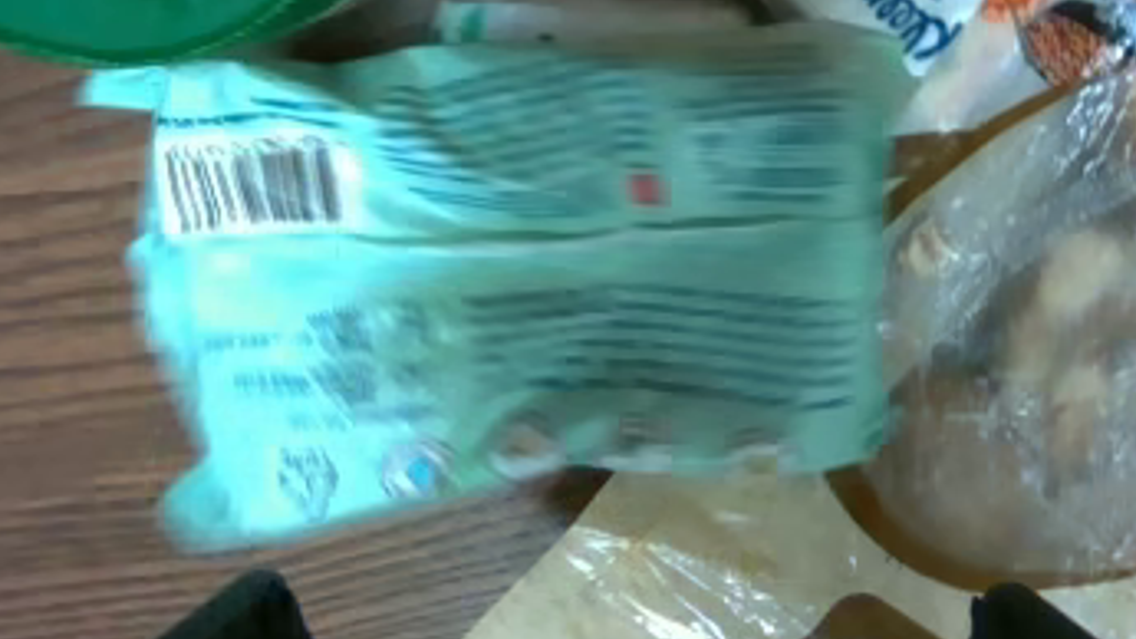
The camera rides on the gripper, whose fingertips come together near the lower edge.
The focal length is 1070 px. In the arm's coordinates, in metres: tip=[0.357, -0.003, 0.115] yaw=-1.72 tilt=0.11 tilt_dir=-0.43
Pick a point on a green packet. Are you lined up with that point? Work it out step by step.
Green packet: pixel (508, 258)
Going straight down, the gripper lands at: (651, 357)
Gap right in the picture ≈ -0.019 m
Gap up in the picture ≈ 0.014 m
Picture right, in the arm's axes = (cos(yaw), sin(yaw)) = (cos(-1.72), sin(-1.72)) = (-0.149, -0.989)
Picture up, in the arm's axes = (-sin(yaw), cos(yaw)) = (0.989, -0.149)
Move = gap right · picture right + gap up · picture up = -0.019 · (-0.149, -0.989) + 0.014 · (0.989, -0.149) = (0.017, 0.017) m
Target = tip + move = (0.357, -0.003) + (0.017, 0.017) = (0.374, 0.014) m
Length of the move = √(0.017² + 0.017²) = 0.024 m
Lined up (within 0.02 m)? 0.024 ≥ 0.02, so no
